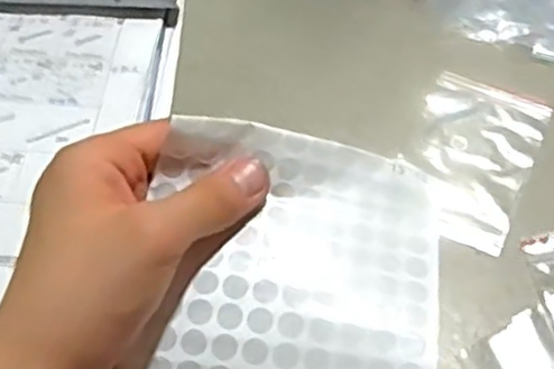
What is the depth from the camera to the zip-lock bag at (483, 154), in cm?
42.7
